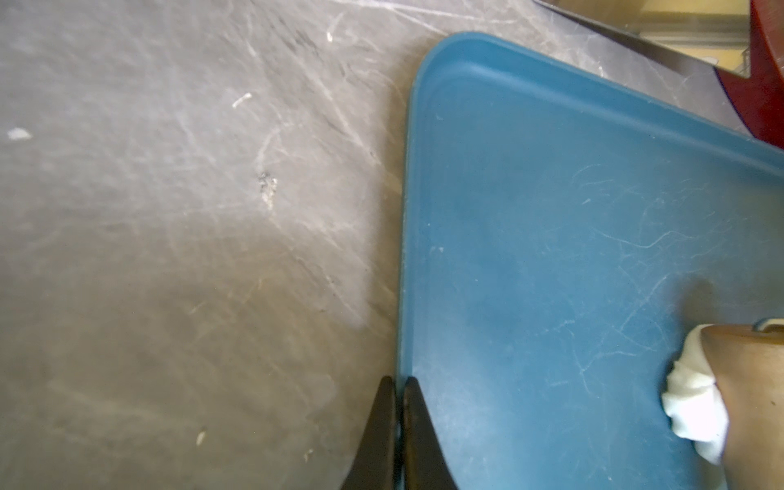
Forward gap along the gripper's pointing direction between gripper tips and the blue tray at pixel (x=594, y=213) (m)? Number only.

0.064

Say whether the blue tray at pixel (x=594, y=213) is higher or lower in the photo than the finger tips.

higher

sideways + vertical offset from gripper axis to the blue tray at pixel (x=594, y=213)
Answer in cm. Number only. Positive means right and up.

(+10.0, +3.7)

